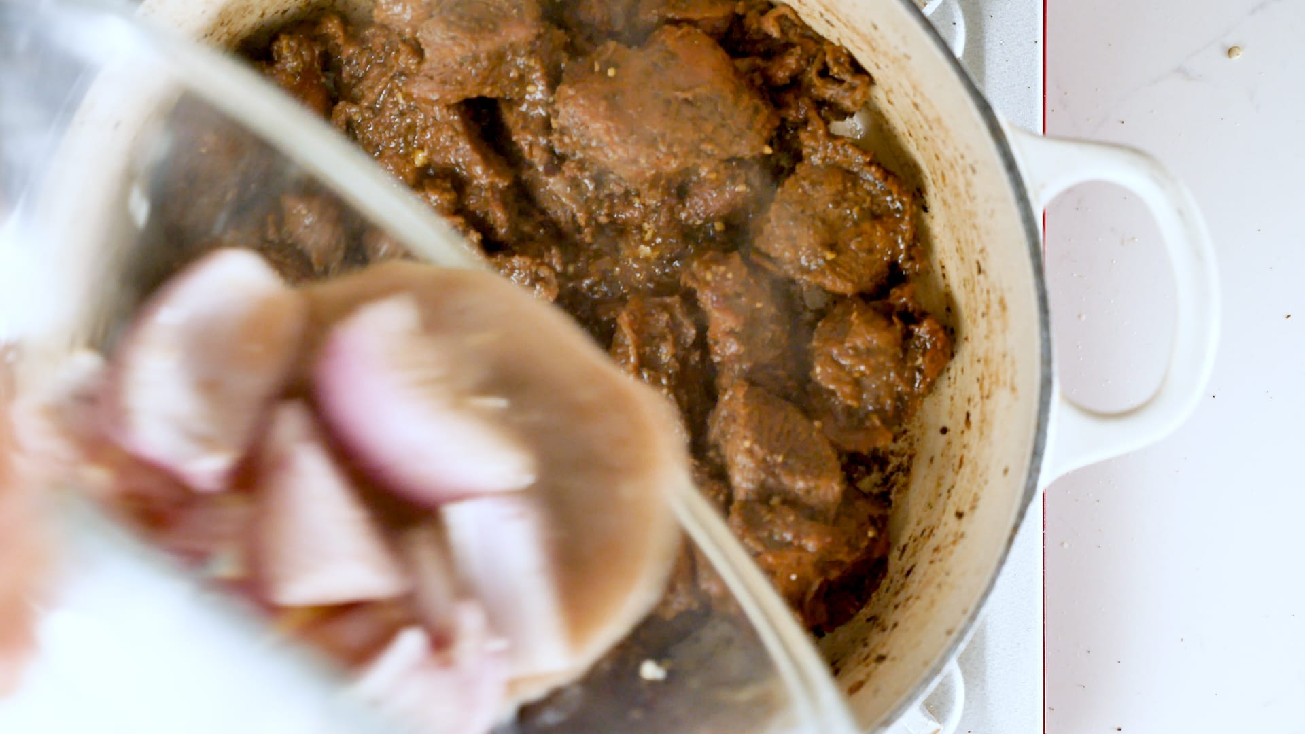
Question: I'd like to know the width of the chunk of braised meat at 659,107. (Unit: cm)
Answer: 4.2 centimetres

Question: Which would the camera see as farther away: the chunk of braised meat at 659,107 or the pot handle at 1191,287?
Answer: It would be the chunk of braised meat.

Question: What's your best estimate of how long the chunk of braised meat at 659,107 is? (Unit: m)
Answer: I'd put the chunk of braised meat at 659,107 at 0.061 metres.

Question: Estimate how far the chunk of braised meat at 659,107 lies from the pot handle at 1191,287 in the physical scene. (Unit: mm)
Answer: They're about 150 millimetres apart.

